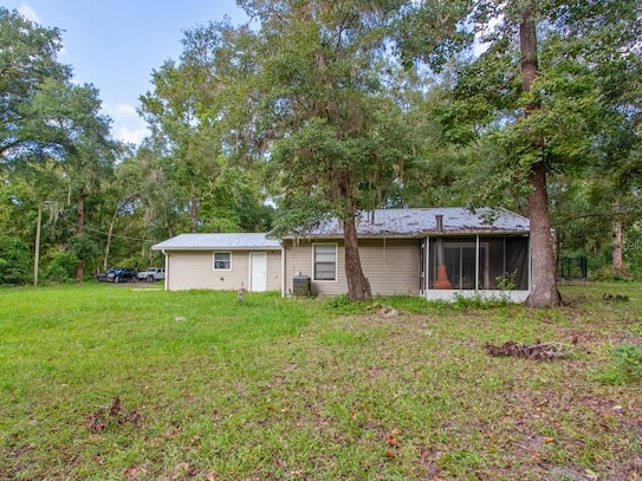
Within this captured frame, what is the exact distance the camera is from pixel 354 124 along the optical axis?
908 cm

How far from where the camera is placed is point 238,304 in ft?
31.3

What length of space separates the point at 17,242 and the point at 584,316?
22072 mm

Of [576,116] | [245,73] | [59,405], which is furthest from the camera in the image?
[245,73]

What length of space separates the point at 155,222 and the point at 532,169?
2094cm

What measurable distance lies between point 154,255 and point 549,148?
2397cm

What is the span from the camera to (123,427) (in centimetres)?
281

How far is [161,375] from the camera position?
400 centimetres

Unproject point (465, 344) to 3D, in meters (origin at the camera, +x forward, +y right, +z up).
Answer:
(5.35, 2.10, -1.53)

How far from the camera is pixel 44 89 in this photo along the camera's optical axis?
15991 mm

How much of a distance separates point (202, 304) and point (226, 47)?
6.87 metres

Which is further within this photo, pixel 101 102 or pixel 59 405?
pixel 101 102

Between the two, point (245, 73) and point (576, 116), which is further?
point (245, 73)

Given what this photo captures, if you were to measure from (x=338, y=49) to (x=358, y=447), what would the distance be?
876 centimetres

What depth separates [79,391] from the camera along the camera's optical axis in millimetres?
3488

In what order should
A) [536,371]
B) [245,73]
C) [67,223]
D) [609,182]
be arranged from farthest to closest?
1. [67,223]
2. [609,182]
3. [245,73]
4. [536,371]

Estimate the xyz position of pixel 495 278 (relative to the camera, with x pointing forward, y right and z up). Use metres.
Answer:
(9.84, 4.67, -1.02)

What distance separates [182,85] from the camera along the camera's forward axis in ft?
35.9

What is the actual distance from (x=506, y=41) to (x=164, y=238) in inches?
858

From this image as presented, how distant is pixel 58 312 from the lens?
7.85 metres

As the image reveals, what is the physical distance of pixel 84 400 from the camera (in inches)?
130

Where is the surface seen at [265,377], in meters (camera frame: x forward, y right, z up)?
(3.96, -0.63, -1.54)

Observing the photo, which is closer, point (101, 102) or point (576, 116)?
point (576, 116)
